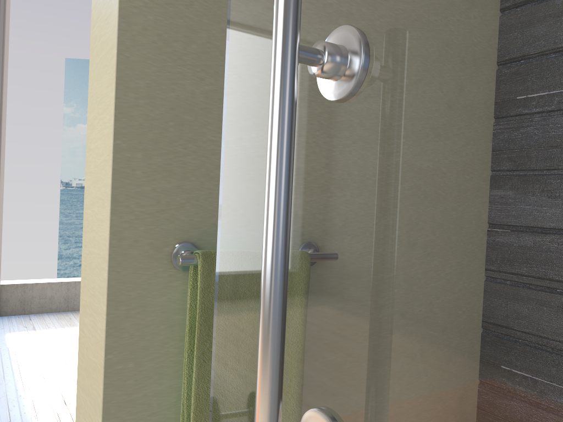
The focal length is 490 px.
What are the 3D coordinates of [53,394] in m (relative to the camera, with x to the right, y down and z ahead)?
(-1.16, 0.94, 2.49)

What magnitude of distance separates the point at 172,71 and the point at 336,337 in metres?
0.56

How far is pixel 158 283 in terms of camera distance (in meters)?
0.74

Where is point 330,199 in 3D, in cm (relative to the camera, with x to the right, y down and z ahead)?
(3, -1, 31)

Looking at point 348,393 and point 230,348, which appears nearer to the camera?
point 348,393

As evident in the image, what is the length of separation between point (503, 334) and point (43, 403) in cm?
267

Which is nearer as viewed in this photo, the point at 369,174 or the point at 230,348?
the point at 369,174

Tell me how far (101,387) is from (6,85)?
387 centimetres

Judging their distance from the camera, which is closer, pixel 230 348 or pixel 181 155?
pixel 230 348

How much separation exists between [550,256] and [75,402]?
2.65 m

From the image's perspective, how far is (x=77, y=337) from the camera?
11.4 ft

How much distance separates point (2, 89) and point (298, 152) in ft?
13.7

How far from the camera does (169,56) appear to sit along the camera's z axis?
74cm

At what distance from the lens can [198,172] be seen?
771 mm

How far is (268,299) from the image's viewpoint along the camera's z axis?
276 millimetres

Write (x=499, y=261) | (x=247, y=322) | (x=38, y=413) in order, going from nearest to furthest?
(x=499, y=261) < (x=247, y=322) < (x=38, y=413)

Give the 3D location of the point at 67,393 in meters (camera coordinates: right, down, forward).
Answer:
(-1.10, 0.94, 2.51)

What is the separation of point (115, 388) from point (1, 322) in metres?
3.66

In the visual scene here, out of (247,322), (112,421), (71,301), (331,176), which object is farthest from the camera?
(71,301)

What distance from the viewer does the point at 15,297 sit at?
3.97m

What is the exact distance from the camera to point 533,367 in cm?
20

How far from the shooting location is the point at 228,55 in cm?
44

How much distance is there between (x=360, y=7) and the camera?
0.29 meters
